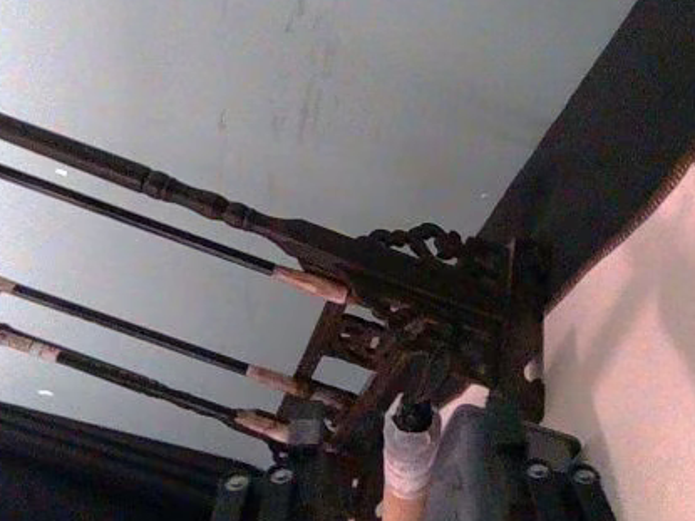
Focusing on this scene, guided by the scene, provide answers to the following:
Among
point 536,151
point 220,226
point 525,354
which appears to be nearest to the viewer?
point 525,354

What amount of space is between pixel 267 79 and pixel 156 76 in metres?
0.09

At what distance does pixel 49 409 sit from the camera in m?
1.15

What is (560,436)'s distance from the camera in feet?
0.83

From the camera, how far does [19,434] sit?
1.15 metres

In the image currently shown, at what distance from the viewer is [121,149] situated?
22.00 inches

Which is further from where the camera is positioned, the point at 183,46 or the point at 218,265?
the point at 218,265

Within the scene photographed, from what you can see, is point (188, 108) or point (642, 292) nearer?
point (642, 292)

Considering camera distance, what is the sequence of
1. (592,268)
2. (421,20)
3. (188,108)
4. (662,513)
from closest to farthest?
(662,513)
(592,268)
(421,20)
(188,108)

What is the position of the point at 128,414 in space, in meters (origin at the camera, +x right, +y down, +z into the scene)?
(-0.354, 0.248, 1.095)

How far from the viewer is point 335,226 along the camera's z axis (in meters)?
0.58

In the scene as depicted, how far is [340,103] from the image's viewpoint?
18.31 inches

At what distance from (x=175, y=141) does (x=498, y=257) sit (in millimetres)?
303

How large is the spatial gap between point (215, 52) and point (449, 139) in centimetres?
17.6

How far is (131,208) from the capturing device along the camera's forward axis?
62.5cm

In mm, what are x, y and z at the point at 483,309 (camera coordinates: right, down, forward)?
(67, 24, 327)

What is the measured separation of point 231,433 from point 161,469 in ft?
0.59

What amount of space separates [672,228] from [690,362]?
5.5 cm

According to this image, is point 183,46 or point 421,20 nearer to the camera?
point 421,20

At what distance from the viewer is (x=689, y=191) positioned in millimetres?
230

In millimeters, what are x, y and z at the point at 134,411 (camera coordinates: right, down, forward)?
(-337, 238, 1075)

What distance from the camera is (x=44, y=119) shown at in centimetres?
54.8

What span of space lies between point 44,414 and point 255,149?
33.71 inches
